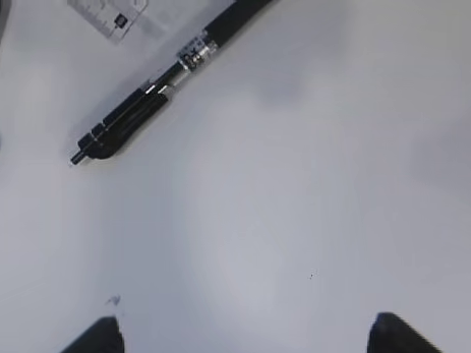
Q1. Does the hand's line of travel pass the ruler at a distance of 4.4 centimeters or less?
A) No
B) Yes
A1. A

